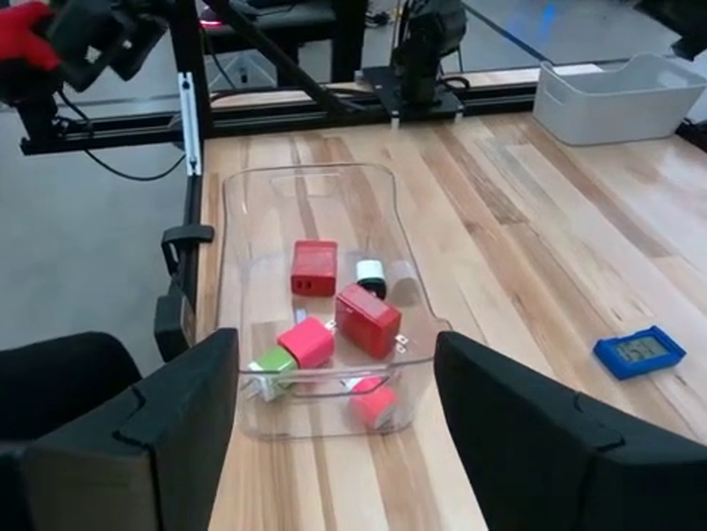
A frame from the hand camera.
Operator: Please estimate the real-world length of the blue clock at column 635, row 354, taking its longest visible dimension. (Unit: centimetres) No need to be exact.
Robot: Around 7 cm.
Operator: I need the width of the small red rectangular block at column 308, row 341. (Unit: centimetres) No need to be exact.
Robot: Around 4 cm.
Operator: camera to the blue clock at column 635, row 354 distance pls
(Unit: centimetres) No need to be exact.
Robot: Around 41 cm.
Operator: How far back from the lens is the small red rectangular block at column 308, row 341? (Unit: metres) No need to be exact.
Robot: Around 0.41 m.
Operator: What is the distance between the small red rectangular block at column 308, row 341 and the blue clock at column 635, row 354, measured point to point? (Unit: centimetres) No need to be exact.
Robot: Around 29 cm.
